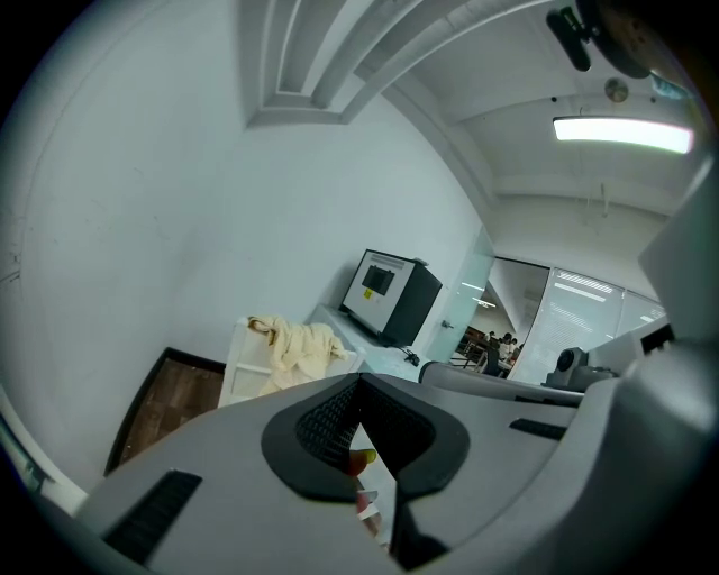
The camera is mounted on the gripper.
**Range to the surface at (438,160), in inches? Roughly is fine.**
54

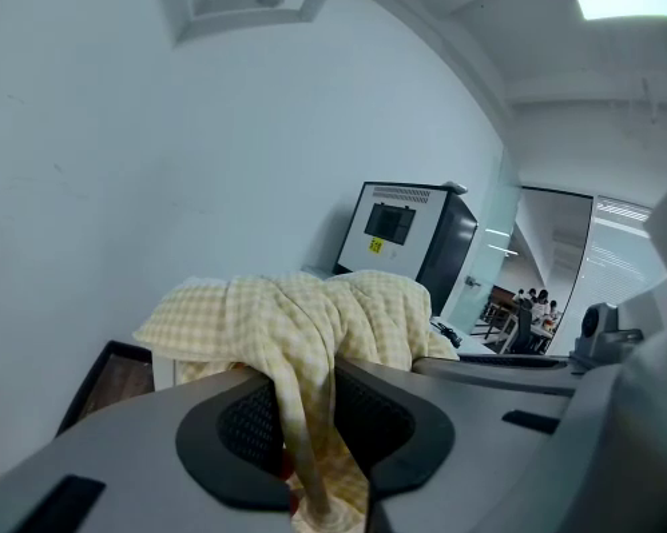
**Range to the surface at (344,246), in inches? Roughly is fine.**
36

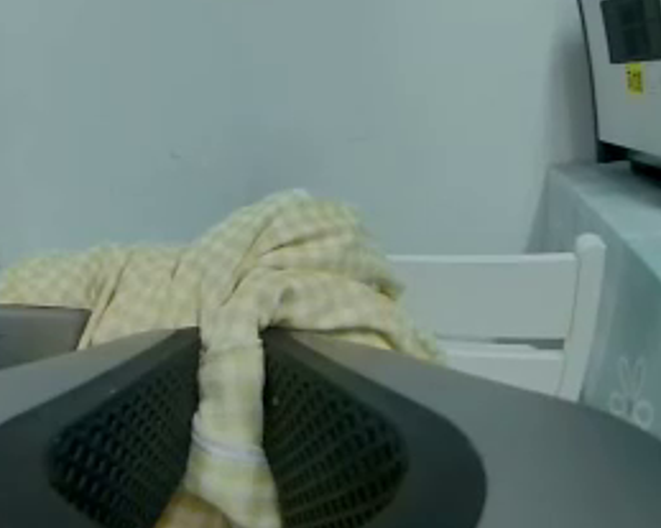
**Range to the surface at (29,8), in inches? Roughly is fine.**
19

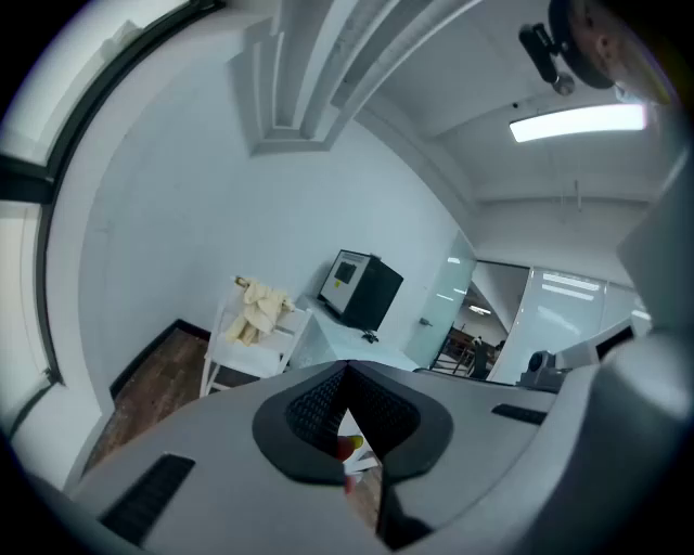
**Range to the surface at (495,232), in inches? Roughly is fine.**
85

